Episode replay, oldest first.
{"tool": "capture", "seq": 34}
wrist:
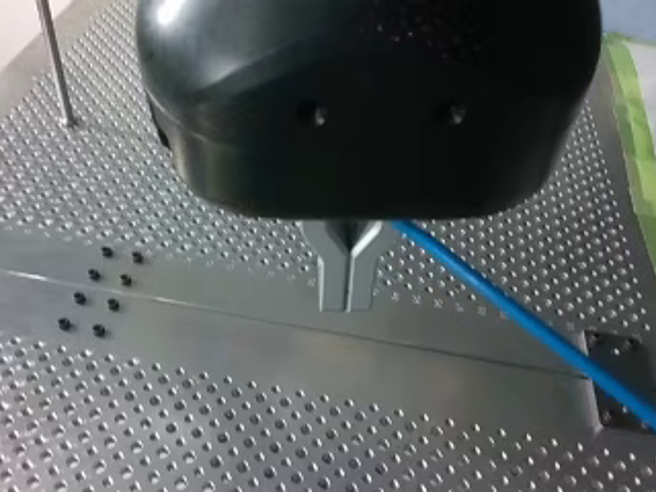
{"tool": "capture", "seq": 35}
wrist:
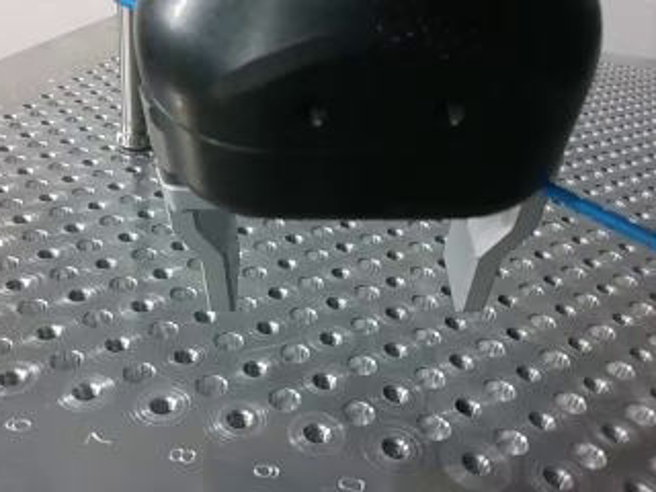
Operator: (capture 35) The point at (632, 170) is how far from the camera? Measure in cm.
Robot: 36.8
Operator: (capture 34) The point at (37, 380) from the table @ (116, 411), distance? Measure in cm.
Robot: 7.0
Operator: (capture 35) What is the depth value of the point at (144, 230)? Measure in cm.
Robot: 23.4
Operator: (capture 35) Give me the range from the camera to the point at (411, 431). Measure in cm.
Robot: 16.1
